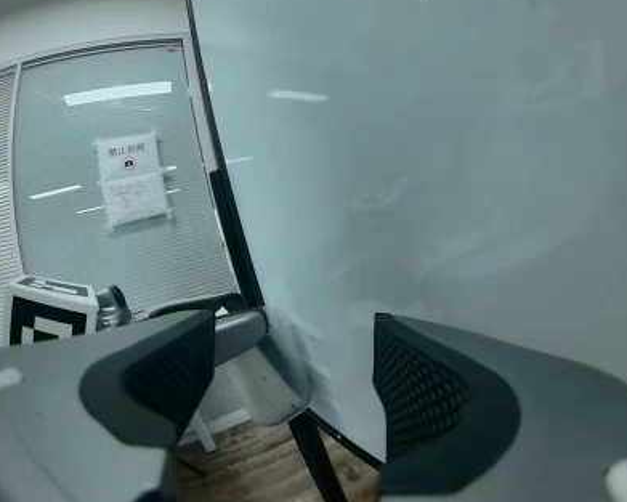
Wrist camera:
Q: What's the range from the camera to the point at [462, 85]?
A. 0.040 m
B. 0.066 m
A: B.
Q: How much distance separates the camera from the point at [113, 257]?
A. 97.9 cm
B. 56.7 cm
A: A.
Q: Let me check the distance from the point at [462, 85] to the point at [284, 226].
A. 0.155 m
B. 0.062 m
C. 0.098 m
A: A.
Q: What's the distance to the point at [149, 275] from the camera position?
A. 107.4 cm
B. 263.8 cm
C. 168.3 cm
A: A.
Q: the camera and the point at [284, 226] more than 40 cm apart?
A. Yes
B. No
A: B.
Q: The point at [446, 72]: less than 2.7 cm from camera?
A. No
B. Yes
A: A.
